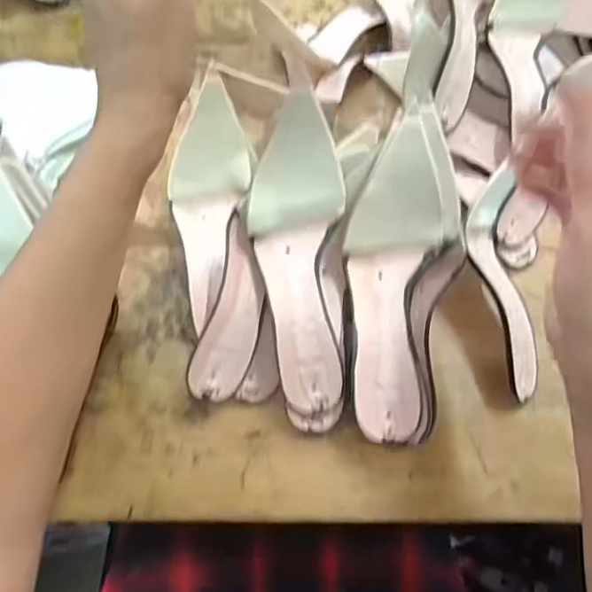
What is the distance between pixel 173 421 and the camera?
1.360ft

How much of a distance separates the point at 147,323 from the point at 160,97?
229 mm

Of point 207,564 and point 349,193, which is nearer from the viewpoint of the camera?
point 349,193

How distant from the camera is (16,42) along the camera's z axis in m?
0.569

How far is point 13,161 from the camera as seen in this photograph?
339 millimetres

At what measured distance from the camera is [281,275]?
39.2 cm

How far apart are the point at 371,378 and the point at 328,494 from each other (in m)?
0.101

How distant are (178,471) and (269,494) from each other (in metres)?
0.075

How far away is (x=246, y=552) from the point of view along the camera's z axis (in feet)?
1.624

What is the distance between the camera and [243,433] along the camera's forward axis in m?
0.412

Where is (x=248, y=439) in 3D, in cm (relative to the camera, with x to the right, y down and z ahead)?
(-3.9, 11.7, 41.0)

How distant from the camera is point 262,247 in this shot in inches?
15.76

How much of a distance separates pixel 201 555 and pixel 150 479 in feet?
0.472

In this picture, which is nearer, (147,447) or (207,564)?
(147,447)

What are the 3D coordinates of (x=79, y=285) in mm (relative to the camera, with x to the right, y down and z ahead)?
(-108, -5, 251)

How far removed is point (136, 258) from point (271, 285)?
0.157m

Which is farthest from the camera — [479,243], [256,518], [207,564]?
[207,564]

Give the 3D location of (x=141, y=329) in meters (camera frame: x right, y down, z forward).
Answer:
(-0.137, 0.029, 0.444)

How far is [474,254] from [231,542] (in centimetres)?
36.0

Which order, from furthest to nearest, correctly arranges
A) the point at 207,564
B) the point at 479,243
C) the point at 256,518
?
the point at 207,564 → the point at 479,243 → the point at 256,518

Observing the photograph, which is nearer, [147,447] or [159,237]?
[147,447]

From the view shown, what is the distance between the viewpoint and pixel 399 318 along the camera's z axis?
0.381m

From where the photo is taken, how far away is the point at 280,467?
0.400 metres
